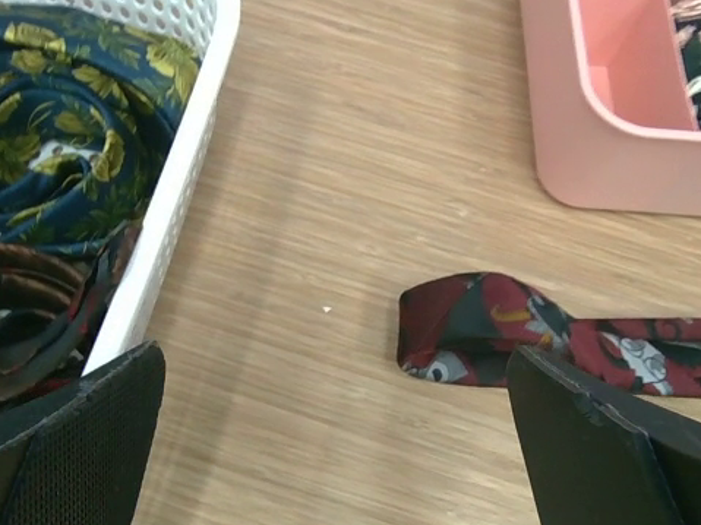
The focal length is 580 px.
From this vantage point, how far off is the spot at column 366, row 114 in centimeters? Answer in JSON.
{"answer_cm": 35.1}
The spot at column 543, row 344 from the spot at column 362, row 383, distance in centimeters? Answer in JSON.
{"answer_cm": 9.1}
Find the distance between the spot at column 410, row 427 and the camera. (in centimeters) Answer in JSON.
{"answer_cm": 27.4}
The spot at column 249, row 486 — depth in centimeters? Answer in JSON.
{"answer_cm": 25.9}
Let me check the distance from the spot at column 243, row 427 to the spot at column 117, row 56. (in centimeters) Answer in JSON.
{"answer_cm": 18.3}
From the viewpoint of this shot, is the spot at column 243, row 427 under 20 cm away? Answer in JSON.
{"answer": false}
